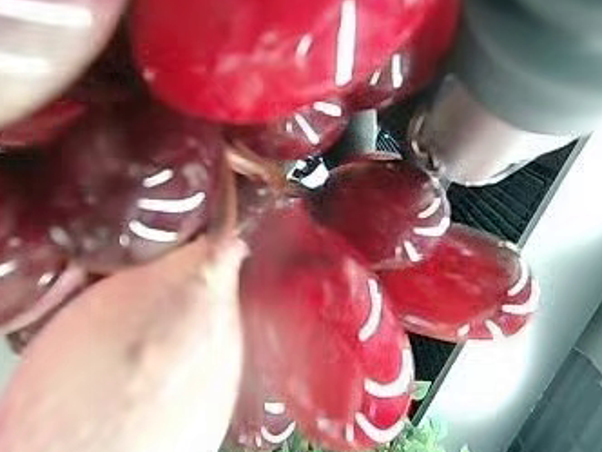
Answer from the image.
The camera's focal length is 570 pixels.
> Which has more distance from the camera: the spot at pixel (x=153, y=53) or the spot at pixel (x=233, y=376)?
spot at pixel (x=233, y=376)
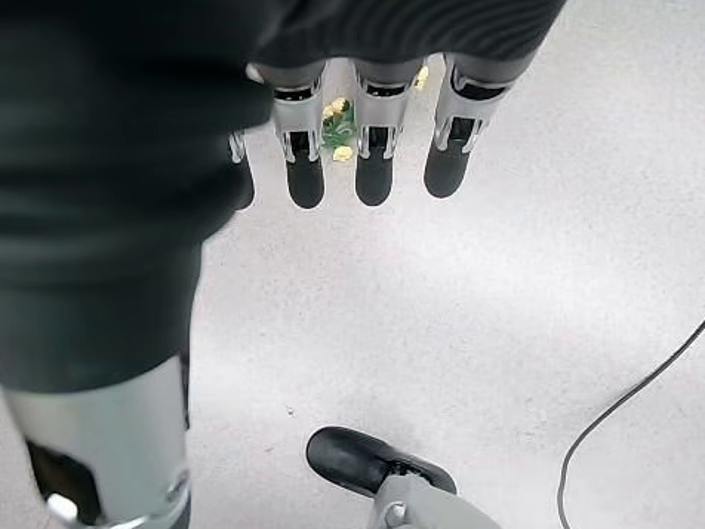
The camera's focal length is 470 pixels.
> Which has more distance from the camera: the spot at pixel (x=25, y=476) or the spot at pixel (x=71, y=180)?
spot at pixel (x=25, y=476)
